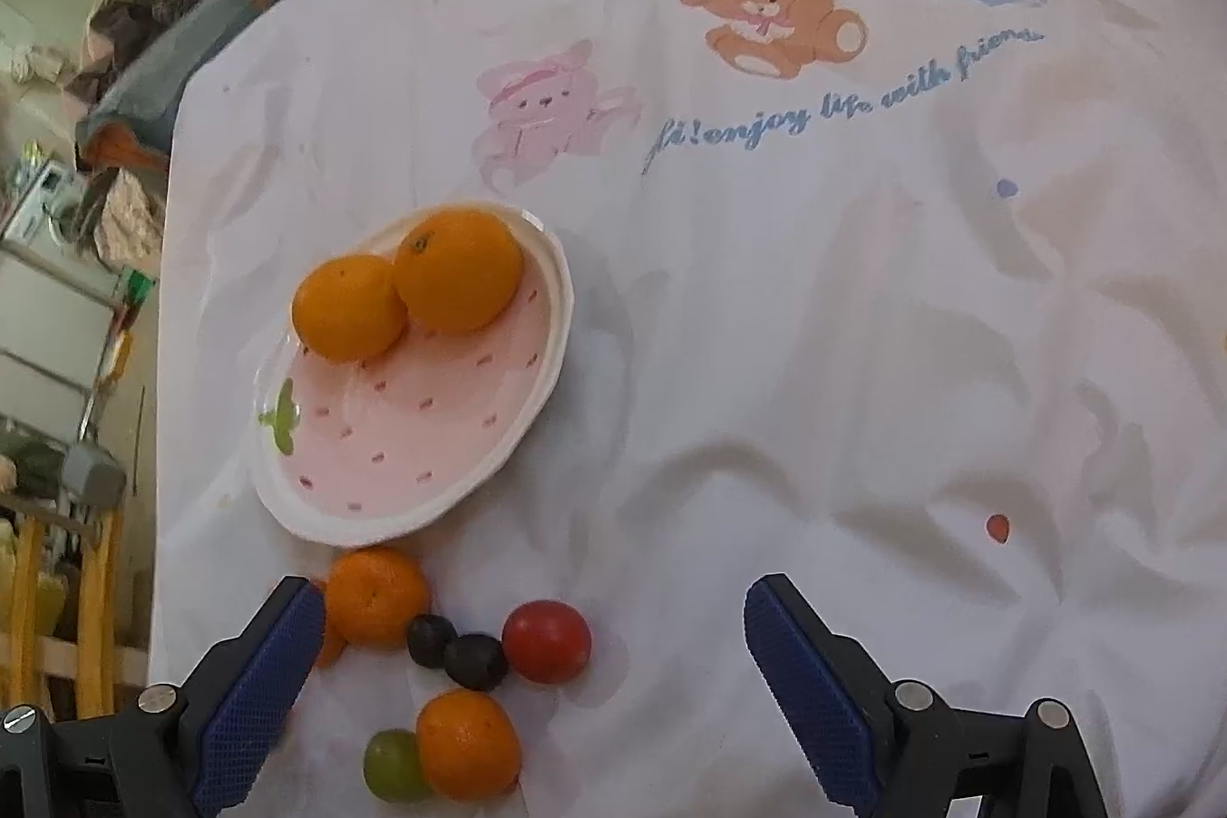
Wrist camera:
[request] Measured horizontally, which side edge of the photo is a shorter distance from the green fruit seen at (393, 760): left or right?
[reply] Left
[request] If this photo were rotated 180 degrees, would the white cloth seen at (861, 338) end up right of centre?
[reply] No
